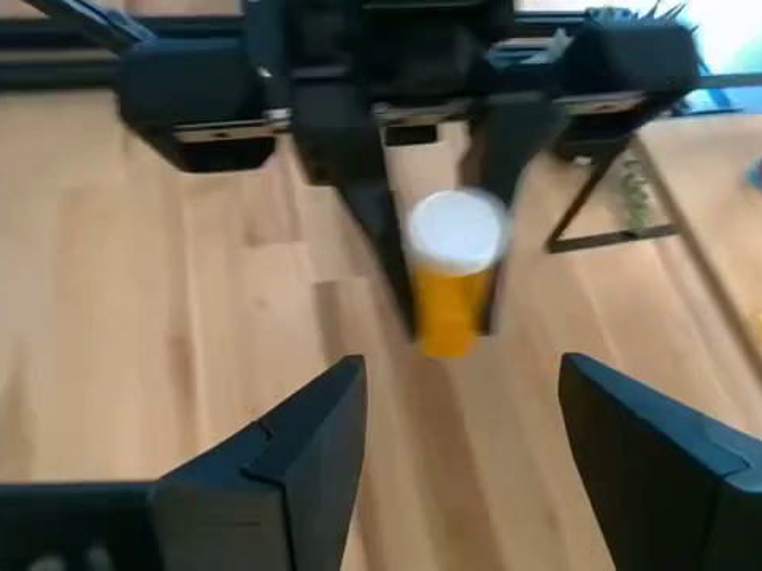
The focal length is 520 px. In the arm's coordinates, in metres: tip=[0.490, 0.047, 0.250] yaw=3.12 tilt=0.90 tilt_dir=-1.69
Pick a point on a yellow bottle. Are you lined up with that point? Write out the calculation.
Yellow bottle: at (456, 222)
Going straight down, the gripper lands at: (389, 517)
Gap right in the picture ≈ -0.001 m
Gap up in the picture ≈ 0.049 m
Picture right, in the arm's axes = (cos(yaw), sin(yaw)) = (cos(3.12), sin(3.12)) = (-1.000, 0.022)
Picture up, in the arm's axes = (-sin(yaw), cos(yaw)) = (-0.022, -1.000)
Move = gap right × picture right + gap up × picture up = -0.001 × (-1.000, 0.022) + 0.049 × (-0.022, -1.000) = (0.000, -0.049) m
Goal = tip + move = (0.490, 0.047) + (0.000, -0.049) = (0.490, -0.002) m
Length of the move = √(0.000² + (-0.049)²) = 0.049 m
Lined up (within 0.02 m)? 0.049 ≥ 0.02, so no
